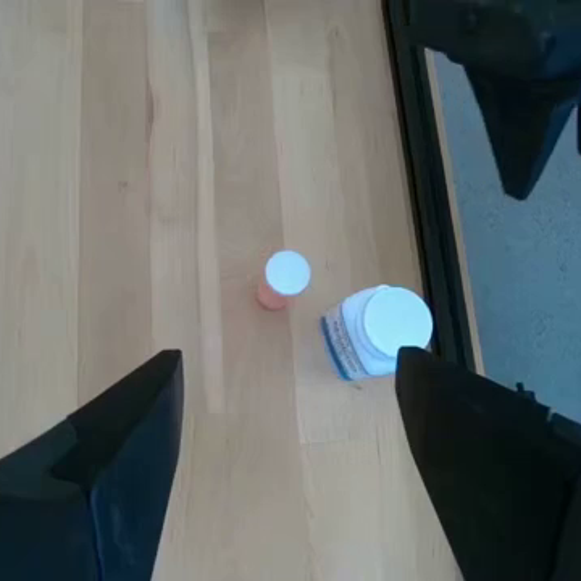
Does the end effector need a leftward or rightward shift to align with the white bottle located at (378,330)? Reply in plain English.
Easy: right.
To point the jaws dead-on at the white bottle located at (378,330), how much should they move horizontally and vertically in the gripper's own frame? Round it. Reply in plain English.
Move the gripper 6 cm right and 6 cm down.
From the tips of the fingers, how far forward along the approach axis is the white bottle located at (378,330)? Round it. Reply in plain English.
16 cm along the approach axis.
